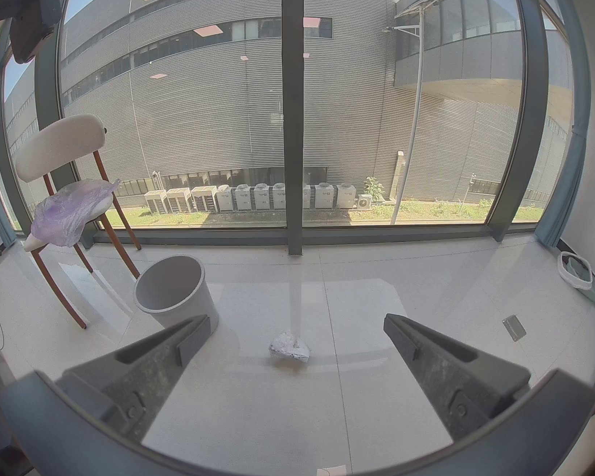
[request] Please tell me the depth of the spot at column 268, row 220 as seen from the camera.
[A] 0.560 m
[B] 0.986 m
[C] 1.736 m
[D] 3.055 m
[reply] [B] 0.986 m
[request] I need to know: is the spot at column 295, row 127 nearer the camera than the spot at column 388, row 178 is?
[A] No
[B] Yes
[reply] [B] Yes
[request] What's the straight distance from the spot at column 439, row 185 over to the spot at column 268, row 220?
[A] 0.473 m
[B] 0.972 m
[C] 0.678 m
[D] 0.330 m
[reply] [B] 0.972 m
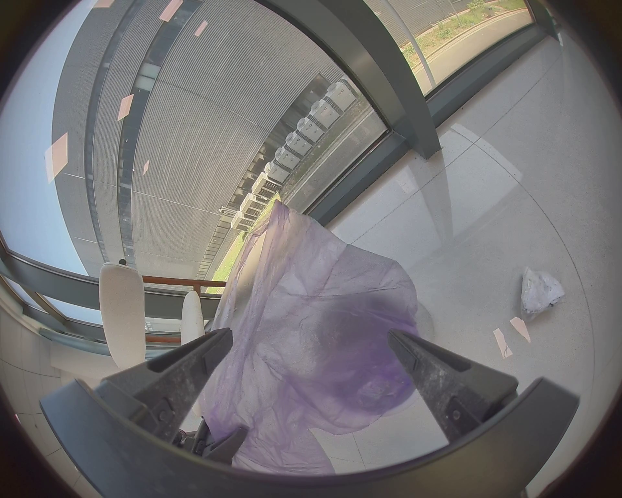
[request] Please tell me the depth of the spot at column 396, row 126 as seen from the camera.
[A] 0.054 m
[B] 0.395 m
[C] 0.203 m
[D] 0.105 m
[reply] [B] 0.395 m
[request] I need to know: is the spot at column 170, row 180 nearer the camera than the spot at column 439, row 238 is?
[A] No
[B] Yes
[reply] [A] No
[request] What's the straight distance from the spot at column 427, row 214 over to the spot at column 396, row 126?
[A] 0.028 m
[B] 0.061 m
[C] 0.129 m
[D] 0.275 m
[reply] [D] 0.275 m
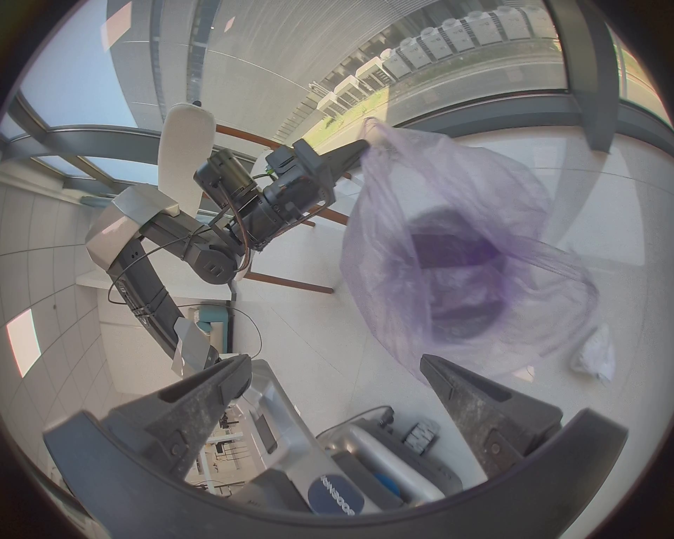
[request] Please tell me the depth of the spot at column 375, row 364 as seen from the camera.
[A] 0.591 m
[B] 0.283 m
[reply] [A] 0.591 m
[request] I need to know: is the spot at column 435, row 412 nearer the camera than the spot at column 280, row 332 is?
[A] Yes
[B] No
[reply] [A] Yes
[request] What's the straight distance from the spot at column 375, row 364 over to the spot at column 194, row 195?
[A] 0.263 m
[B] 0.937 m
[C] 0.496 m
[reply] [B] 0.937 m
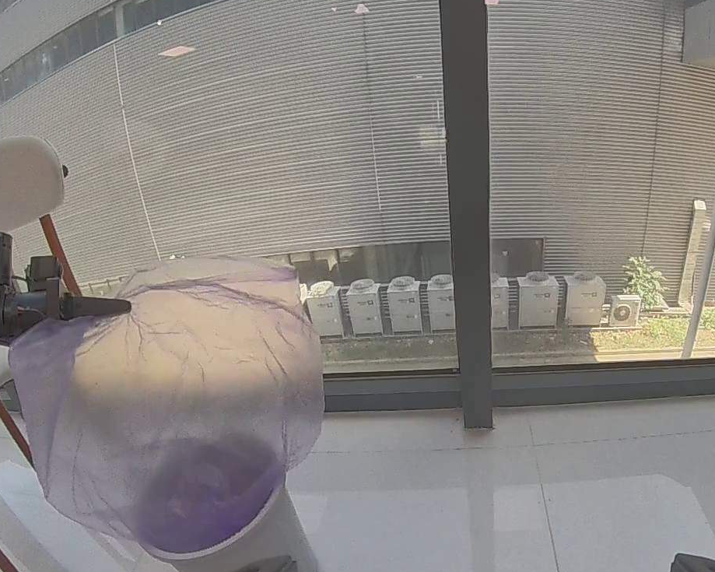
[request] Please tell me the depth of the spot at column 160, row 175 as seen from the camera.
[A] 4.604 m
[B] 2.144 m
[C] 0.998 m
[D] 9.886 m
[reply] [C] 0.998 m
[request] I need to know: is the spot at column 692, row 278 nearer the camera than the spot at column 652, row 565 is?
[A] No
[B] Yes
[reply] [A] No
[request] What's the straight distance from the spot at column 373, row 426 over to the spot at column 652, row 565?
[A] 0.951 m
[B] 0.642 m
[C] 1.408 m
[D] 0.433 m
[reply] [B] 0.642 m
